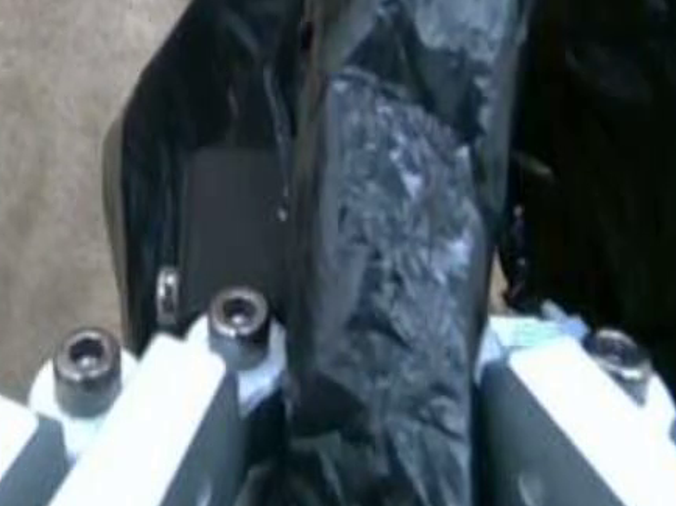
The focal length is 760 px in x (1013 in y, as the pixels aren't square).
> Depth reading at the spot at (x=105, y=64)? Roughly is fine. Tell me briefly.
Estimated at 644 mm.
> What distance separates the spot at (x=64, y=182) from the camera? Roughly is fine. Tell me briefly.
The spot at (x=64, y=182) sits about 597 mm away.
> Is the spot at (x=49, y=231) nearer than 300 mm to the camera or not? Reply YES or NO.
NO
> How far is the spot at (x=117, y=0) from me, looking through this camera? Roughly is fine. Tell me briefly.
I'd estimate 670 mm.
> What depth does the camera see the spot at (x=52, y=179) at? Roughly is fine. Tell me briefly.
Roughly 594 mm from the viewpoint.
> i need the depth for the spot at (x=31, y=226)
Roughly is fine. Tell me briefly.
Estimated at 576 mm.
> If you measured straight from the spot at (x=52, y=179) to the spot at (x=105, y=64) with a ruler, what would you get? Roughly is fine. Tell me briefly.
I get 99 mm.
